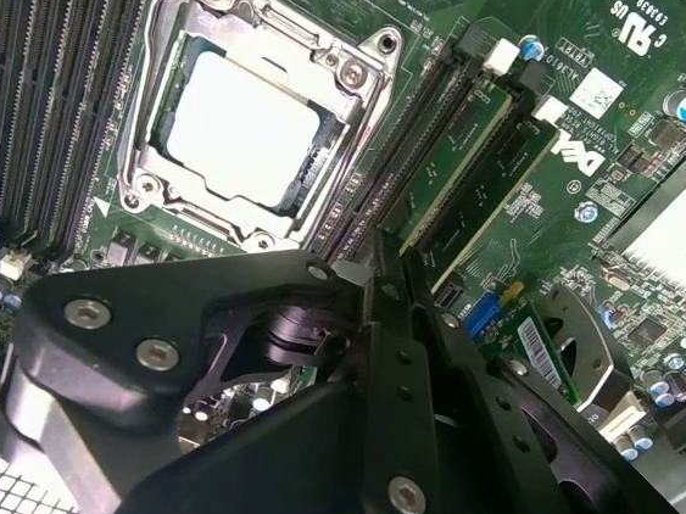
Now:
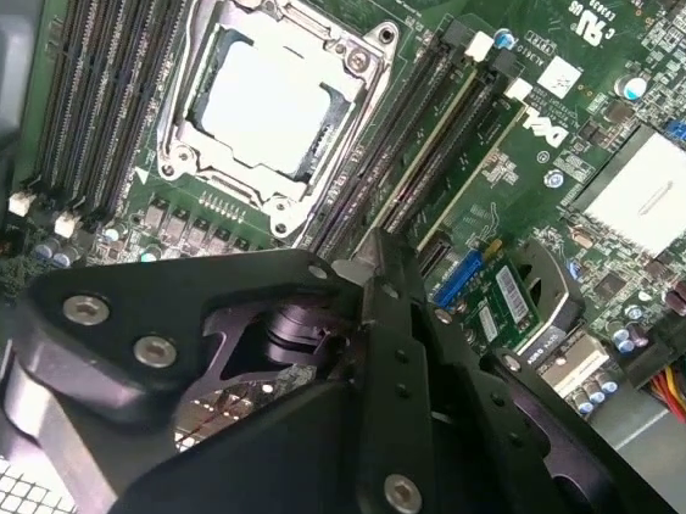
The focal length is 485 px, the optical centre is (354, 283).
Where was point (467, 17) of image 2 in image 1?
[486, 21]
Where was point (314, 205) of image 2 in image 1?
[303, 241]
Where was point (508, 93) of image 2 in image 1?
[537, 114]
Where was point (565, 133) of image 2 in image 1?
[602, 159]
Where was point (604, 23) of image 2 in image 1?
[654, 28]
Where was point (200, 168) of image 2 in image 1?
[168, 200]
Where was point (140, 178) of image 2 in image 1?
[101, 210]
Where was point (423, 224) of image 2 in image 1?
[432, 268]
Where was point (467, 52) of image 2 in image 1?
[486, 64]
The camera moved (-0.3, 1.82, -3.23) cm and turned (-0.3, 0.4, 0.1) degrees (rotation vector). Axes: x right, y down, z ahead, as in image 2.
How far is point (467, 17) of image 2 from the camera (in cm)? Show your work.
In image 1: (486, 21)
Lens distortion: small
With the camera's turn undone = (486, 21) rotated by (0.3, -0.4, -0.1) degrees = (482, 18)
Parallax in x = 482 - 467 = 15 px
Pixels from centre = 482 - 354 = 128 px
Depth = (focal length * move right - pixels from centre * move ahead) / parallax = (485 * (-0.3) - 128 * (-3.23)) / 15 = (-145.5 - (-413.44)) / 15 = 267.94 / 15 = 17.9 cm
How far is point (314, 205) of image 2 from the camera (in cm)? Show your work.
In image 1: (303, 241)
Lens distortion: small
With the camera's turn undone = (303, 241) rotated by (0.3, -0.4, -0.1) degrees = (299, 238)
Parallax in y = 238 - 205 = 33 px
Pixels from centre = 238 - 283 = -45 px
Depth = (focal length * move down - pixels from centre * move ahead) / parallax = (485 * 1.82 - (-45) * (-3.23)) / 33 = (882.7 - 145.35) / 33 = 737.35 / 33 = 22.3 cm
